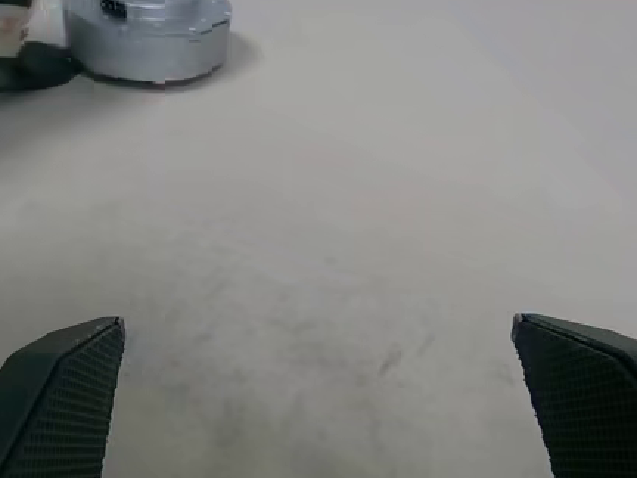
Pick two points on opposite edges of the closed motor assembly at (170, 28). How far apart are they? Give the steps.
Actual size ~ 8.6 cm
Edge pixels: (65, 28), (229, 28)
Size in pixels = 229 - 65 = 164 px
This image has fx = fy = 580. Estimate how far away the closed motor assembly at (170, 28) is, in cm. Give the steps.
Distance from the camera = focal length * actual size / size in pixels = 580 * 8.6 / 164 = 30.4 cm
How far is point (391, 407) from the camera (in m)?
0.156
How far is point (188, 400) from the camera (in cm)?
16.4
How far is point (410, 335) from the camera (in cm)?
17.5
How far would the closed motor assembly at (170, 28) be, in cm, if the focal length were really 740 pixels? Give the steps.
Distance from the camera = focal length * actual size / size in pixels = 740 * 8.6 / 164 = 38.8 cm
